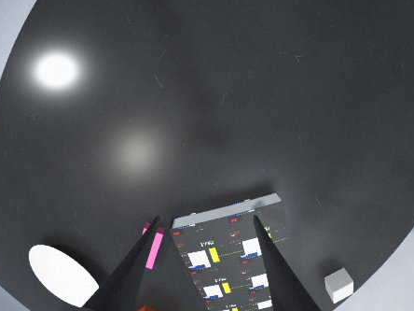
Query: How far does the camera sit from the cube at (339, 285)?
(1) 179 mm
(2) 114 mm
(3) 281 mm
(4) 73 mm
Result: 3
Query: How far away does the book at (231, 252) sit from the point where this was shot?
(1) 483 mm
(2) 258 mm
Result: 2
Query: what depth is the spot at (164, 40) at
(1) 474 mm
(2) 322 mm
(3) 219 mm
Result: 3
